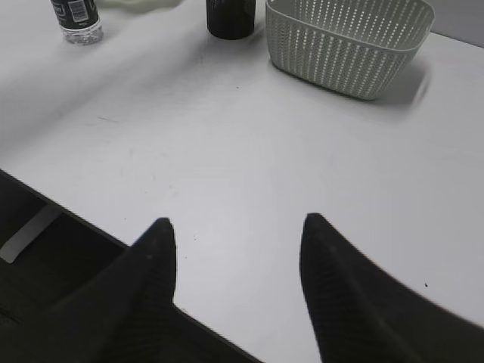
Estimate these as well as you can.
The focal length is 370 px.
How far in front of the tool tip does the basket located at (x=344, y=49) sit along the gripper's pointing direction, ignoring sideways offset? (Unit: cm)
36.0 cm more.

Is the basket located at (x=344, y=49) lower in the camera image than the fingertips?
No.

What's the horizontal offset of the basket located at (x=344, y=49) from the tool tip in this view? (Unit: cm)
Roughly 13.2 cm right.

